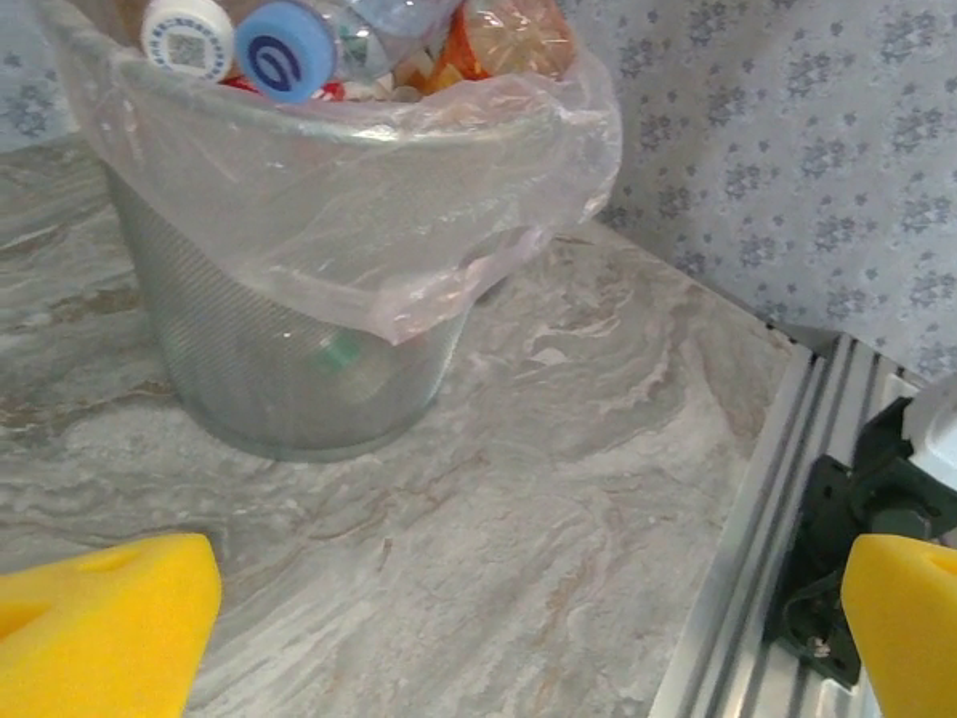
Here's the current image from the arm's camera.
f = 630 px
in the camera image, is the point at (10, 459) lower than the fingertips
no
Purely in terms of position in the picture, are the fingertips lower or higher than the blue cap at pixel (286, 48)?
lower
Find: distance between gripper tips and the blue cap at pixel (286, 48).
7.8 inches
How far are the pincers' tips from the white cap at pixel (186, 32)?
9.0 inches
